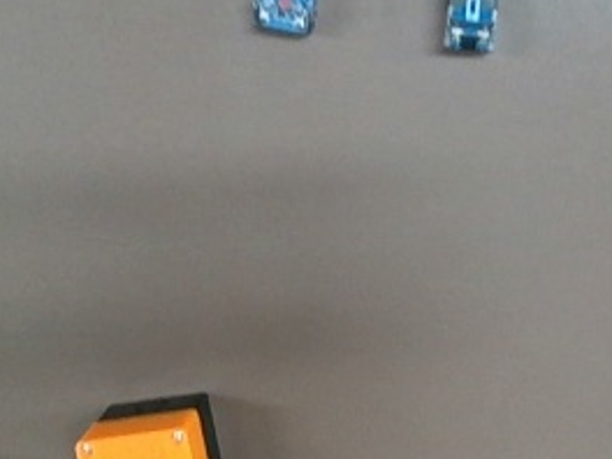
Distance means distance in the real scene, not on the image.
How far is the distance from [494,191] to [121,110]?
9.74 inches

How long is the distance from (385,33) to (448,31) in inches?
1.93

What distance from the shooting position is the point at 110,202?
0.611 meters

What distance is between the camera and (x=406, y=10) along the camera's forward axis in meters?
0.564

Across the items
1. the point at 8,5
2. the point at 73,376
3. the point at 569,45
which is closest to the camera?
the point at 569,45

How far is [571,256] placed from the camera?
58.2 cm

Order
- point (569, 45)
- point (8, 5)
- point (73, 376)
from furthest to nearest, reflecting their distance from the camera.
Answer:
1. point (73, 376)
2. point (8, 5)
3. point (569, 45)

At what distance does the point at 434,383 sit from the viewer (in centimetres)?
61.1

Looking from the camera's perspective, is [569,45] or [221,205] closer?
[569,45]

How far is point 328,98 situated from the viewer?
58.1 cm

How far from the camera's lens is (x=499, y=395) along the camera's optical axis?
0.607m

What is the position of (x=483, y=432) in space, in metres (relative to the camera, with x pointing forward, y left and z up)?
(0.614, -0.124, -0.141)

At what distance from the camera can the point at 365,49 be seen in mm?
572

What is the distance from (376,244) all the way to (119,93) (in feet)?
0.631

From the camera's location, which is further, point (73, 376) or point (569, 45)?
point (73, 376)

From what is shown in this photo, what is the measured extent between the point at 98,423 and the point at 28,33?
0.256m

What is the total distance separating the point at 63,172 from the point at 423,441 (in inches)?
11.90

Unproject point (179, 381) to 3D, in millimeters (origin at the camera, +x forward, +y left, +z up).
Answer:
(631, 85, -105)

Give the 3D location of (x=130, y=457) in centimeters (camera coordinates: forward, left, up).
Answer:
(57.6, 10.8, -14.3)

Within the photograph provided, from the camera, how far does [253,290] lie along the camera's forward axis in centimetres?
61.2

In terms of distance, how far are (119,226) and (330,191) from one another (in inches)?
5.60

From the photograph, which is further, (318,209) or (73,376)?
(73,376)

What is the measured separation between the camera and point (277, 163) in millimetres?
593
